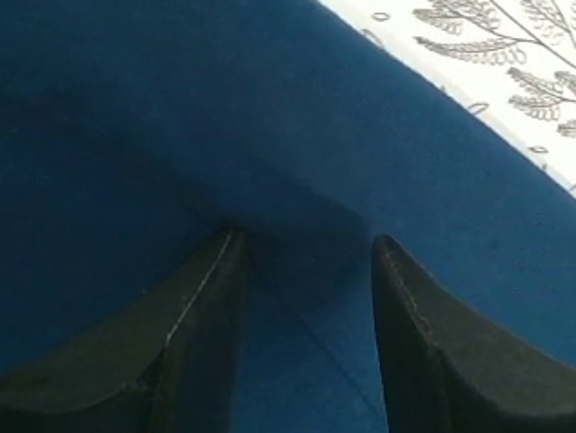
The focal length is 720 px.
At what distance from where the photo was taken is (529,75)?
0.167 m

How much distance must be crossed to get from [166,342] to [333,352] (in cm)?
8.0

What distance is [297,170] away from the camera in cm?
14.6

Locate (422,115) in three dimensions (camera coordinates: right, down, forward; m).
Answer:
(0.030, -0.022, 0.156)

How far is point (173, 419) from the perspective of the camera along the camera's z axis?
2.96 inches

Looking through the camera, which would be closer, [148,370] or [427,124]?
[148,370]

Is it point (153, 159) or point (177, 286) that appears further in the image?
point (153, 159)

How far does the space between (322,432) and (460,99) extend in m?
0.082

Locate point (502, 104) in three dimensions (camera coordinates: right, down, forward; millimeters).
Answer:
(51, -27, 166)

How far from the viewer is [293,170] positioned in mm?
146

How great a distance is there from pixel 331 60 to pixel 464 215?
48 millimetres

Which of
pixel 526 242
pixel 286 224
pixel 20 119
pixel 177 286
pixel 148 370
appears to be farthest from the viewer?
pixel 526 242

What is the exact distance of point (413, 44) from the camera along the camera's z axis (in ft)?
0.512

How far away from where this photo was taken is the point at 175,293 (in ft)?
0.348

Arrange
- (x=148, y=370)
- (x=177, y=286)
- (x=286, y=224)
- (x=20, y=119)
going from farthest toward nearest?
(x=286, y=224) > (x=20, y=119) > (x=177, y=286) > (x=148, y=370)

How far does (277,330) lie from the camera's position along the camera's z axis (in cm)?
15.7

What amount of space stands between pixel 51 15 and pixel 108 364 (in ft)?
0.235

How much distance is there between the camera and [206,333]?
99 mm

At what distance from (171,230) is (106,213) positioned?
0.043 feet

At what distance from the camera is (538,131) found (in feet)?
0.561

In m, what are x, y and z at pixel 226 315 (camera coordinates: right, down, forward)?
(-0.010, 0.016, 0.117)
